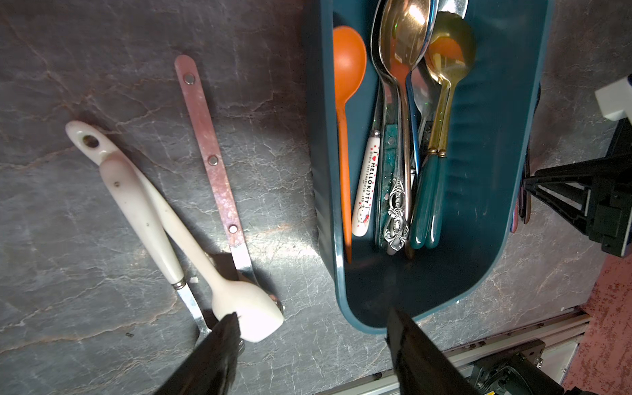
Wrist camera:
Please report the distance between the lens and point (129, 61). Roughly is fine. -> 13 cm
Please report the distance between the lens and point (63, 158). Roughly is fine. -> 13 cm
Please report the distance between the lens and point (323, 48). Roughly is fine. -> 10 cm
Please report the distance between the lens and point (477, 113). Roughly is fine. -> 19 cm
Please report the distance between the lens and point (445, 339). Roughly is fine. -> 33 cm
